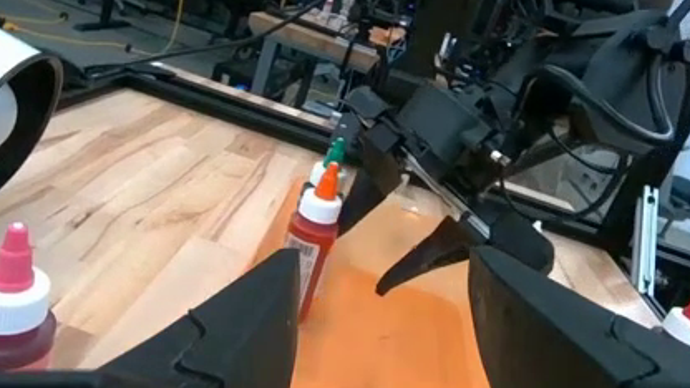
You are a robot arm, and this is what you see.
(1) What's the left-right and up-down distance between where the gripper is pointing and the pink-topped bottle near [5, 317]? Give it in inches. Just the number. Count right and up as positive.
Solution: -5.3, -2.3
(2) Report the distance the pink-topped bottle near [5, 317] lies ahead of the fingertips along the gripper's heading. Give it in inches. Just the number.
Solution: 2.8
